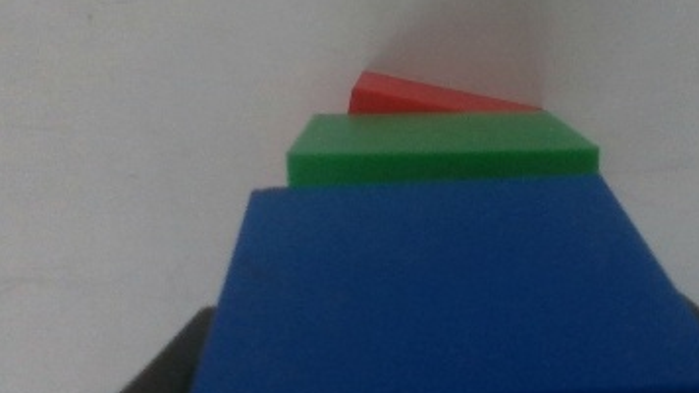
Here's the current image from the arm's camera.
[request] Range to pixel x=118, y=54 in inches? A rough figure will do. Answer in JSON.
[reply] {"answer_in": 9}
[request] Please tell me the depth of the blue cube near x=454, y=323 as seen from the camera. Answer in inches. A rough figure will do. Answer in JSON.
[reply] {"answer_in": 5}
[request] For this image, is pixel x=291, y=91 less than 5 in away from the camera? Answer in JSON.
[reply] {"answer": false}
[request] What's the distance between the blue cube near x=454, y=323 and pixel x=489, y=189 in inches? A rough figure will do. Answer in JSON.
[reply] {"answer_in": 2}
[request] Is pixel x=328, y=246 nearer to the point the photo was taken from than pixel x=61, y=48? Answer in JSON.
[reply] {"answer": true}
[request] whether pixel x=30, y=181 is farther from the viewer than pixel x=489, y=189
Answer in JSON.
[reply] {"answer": true}
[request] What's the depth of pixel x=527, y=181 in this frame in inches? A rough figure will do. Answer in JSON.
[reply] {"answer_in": 7}
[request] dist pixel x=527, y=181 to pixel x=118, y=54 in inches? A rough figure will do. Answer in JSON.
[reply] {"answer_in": 5}
